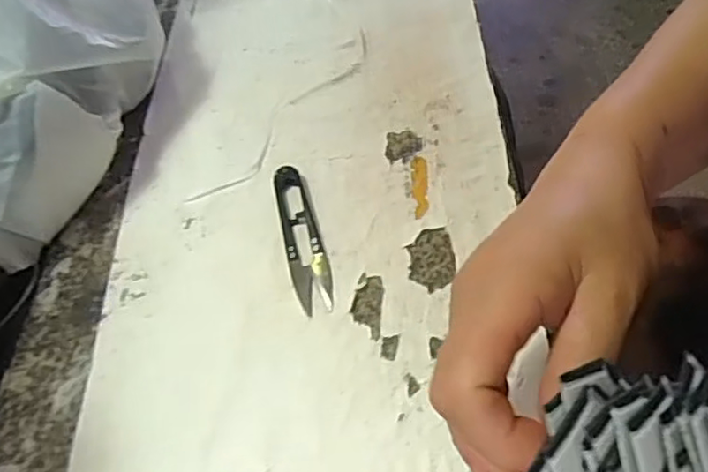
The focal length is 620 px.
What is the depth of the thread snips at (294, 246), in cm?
37.9
